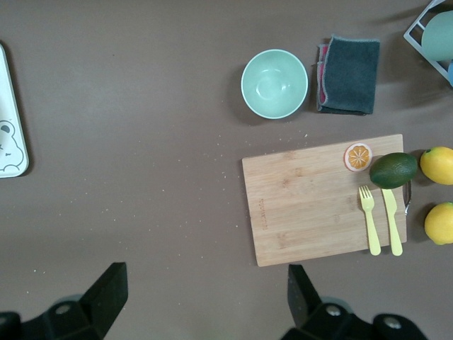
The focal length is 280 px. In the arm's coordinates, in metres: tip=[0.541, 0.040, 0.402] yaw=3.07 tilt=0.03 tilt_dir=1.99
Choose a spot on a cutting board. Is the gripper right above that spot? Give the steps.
Cutting board: at (307, 215)
Where the gripper would land: (217, 171)
Error right in the picture ≈ 0.185 m
Error up in the picture ≈ -0.093 m
Picture right, in the arm's axes = (cos(yaw), sin(yaw)) = (cos(3.07), sin(3.07)) = (-0.997, 0.072)
Picture up, in the arm's axes = (-sin(yaw), cos(yaw)) = (-0.072, -0.997)
Move = error right × picture right + error up × picture up = 0.185 × (-0.997, 0.072) + (-0.093) × (-0.072, -0.997) = (-0.178, 0.106) m
New position = tip + move = (0.541, 0.040) + (-0.178, 0.106) = (0.363, 0.146) m
Distance to move = √((-0.178)² + 0.106²) = 0.207 m
Lined up (within 0.02 m)? 0.207 ≥ 0.02, so no
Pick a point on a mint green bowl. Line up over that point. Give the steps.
Mint green bowl: at (274, 81)
Where the gripper would land: (217, 171)
Error right in the picture ≈ 0.111 m
Error up in the picture ≈ 0.175 m
Picture right, in the arm's axes = (cos(yaw), sin(yaw)) = (cos(3.07), sin(3.07)) = (-0.997, 0.072)
Picture up, in the arm's axes = (-sin(yaw), cos(yaw)) = (-0.072, -0.997)
Move = error right × picture right + error up × picture up = 0.111 × (-0.997, 0.072) + 0.175 × (-0.072, -0.997) = (-0.123, -0.166) m
New position = tip + move = (0.541, 0.040) + (-0.123, -0.166) = (0.418, -0.126) m
Distance to move = √((-0.123)² + (-0.166)²) = 0.207 m
Lined up to begin with (within 0.02 m)? 0.207 ≥ 0.02, so no
